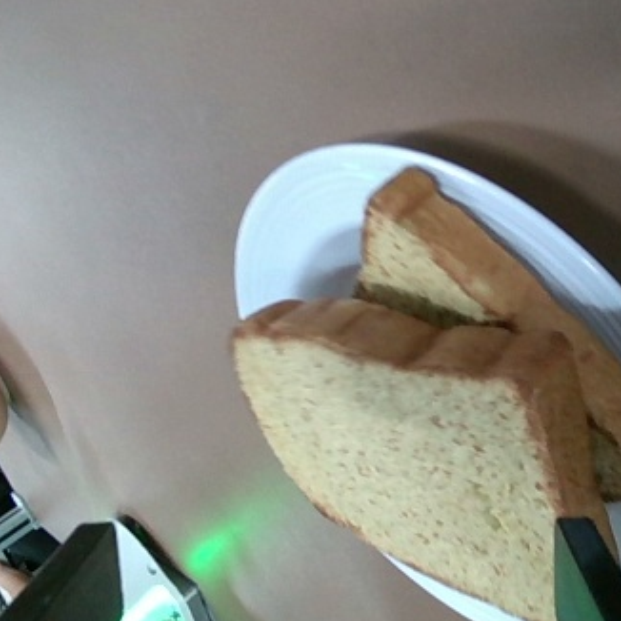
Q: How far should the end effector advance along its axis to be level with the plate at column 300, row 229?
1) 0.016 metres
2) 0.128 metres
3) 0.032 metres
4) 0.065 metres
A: 2
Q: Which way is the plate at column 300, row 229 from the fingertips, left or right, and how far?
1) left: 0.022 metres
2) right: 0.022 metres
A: 1
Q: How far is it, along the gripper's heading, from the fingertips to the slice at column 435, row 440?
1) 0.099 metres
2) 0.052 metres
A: 2
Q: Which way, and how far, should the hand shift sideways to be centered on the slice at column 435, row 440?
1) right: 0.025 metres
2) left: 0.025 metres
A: 1
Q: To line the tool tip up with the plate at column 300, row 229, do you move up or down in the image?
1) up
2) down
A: 1
